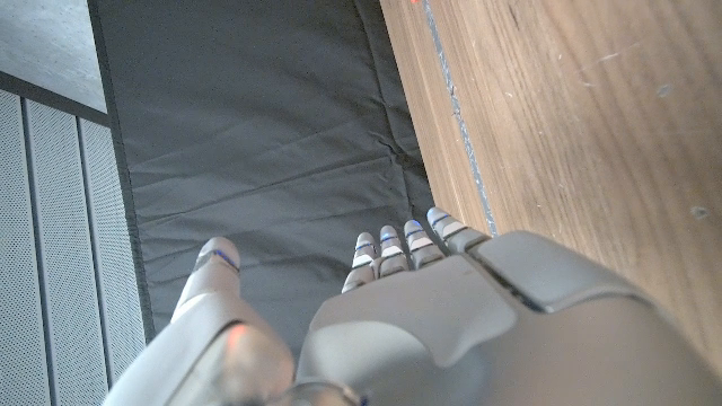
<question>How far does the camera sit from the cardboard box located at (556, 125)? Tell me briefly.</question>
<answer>The camera can't see the cardboard box from here.</answer>
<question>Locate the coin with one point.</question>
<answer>I can't see the coin here.</answer>
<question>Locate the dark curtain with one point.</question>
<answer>(260, 134)</answer>
